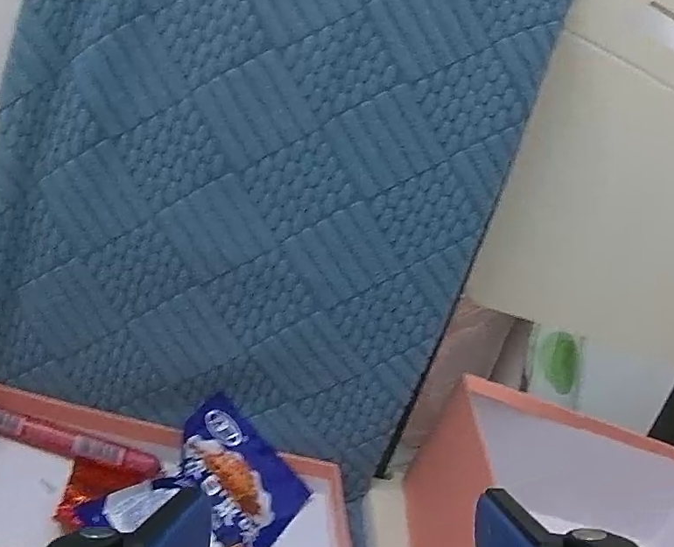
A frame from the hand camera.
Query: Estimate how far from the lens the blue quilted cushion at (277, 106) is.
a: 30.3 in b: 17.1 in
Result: b
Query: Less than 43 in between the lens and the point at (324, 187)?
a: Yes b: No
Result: a
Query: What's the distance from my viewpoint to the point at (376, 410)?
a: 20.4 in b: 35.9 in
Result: a
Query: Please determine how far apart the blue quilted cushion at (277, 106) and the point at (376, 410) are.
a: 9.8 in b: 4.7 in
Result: a
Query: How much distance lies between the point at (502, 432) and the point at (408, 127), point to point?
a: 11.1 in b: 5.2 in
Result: a
